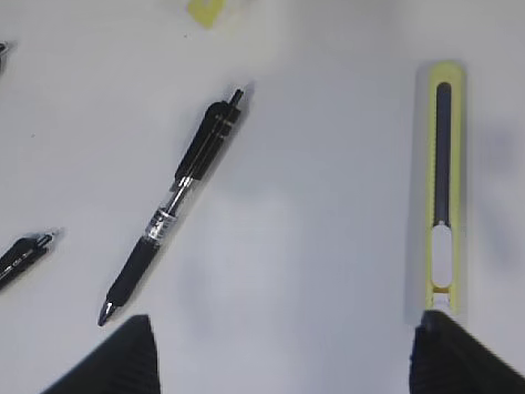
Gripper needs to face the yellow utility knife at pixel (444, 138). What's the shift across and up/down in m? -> right: 0.078; up: 0.002
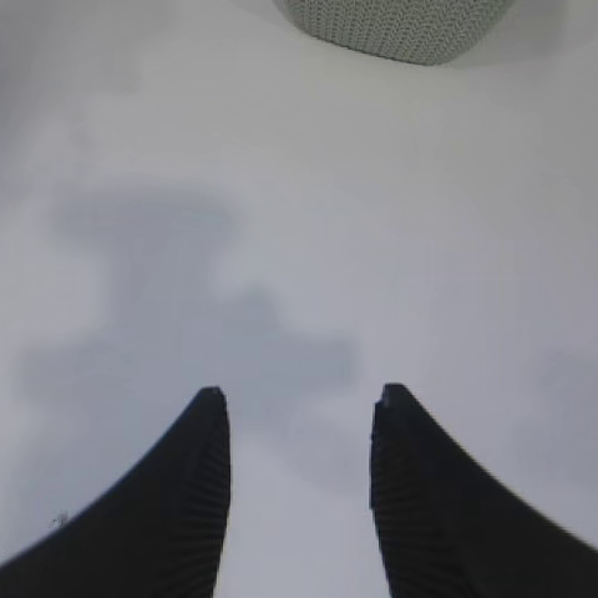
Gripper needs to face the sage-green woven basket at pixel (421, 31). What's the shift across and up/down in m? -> right: 0.077; up: 0.055
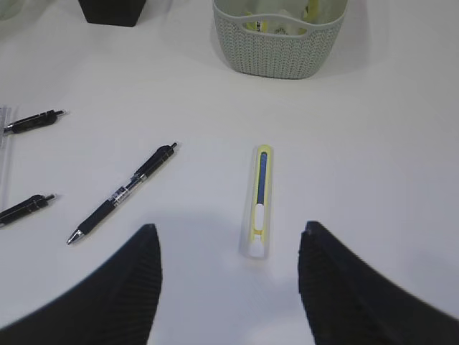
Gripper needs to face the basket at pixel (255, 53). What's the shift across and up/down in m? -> right: 0.040; up: 0.014
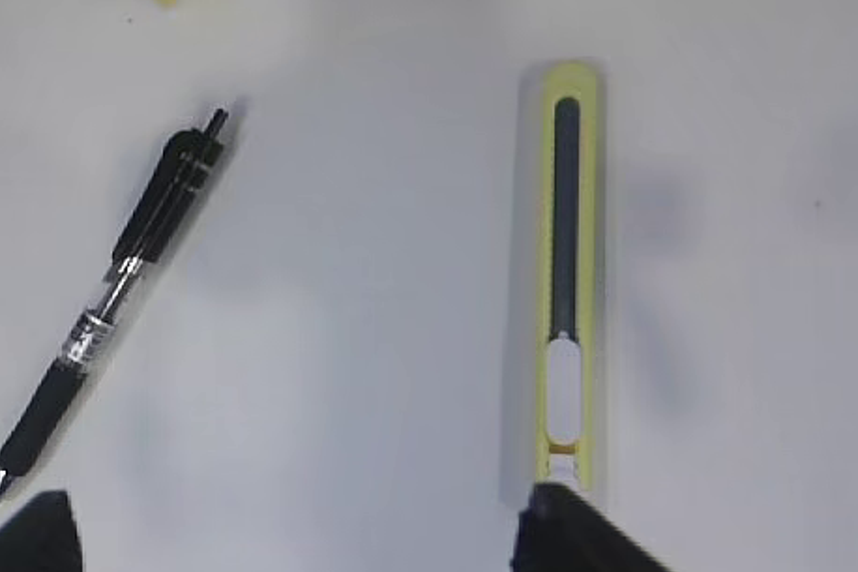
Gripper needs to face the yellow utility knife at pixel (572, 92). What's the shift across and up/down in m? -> right: 0.080; up: 0.026
